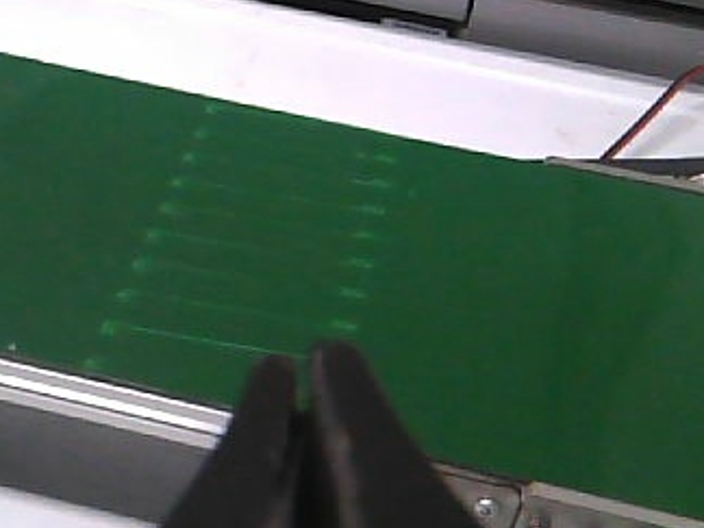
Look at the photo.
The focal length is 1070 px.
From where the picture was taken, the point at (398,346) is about 35.7 cm away.
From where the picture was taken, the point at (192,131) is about 41.9 cm away.
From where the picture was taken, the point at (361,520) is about 8.3 cm away.
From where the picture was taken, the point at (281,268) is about 37.5 cm away.
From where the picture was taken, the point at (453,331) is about 36.4 cm away.
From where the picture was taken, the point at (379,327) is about 36.2 cm away.
